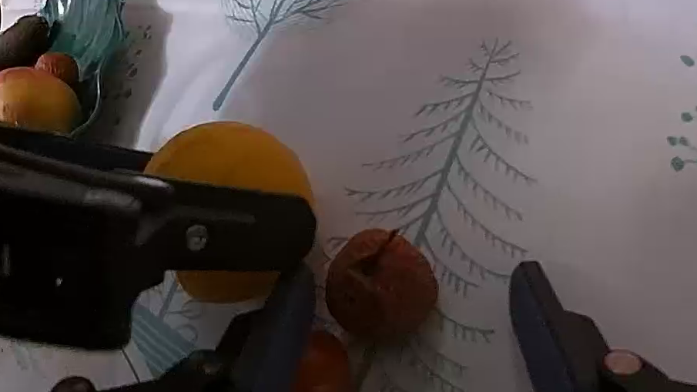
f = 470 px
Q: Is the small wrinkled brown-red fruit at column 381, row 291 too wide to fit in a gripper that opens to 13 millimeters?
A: yes
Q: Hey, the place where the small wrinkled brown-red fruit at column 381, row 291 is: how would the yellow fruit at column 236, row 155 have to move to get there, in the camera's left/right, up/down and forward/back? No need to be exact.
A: 41 millimeters to the right, 32 millimeters down and 14 millimeters back
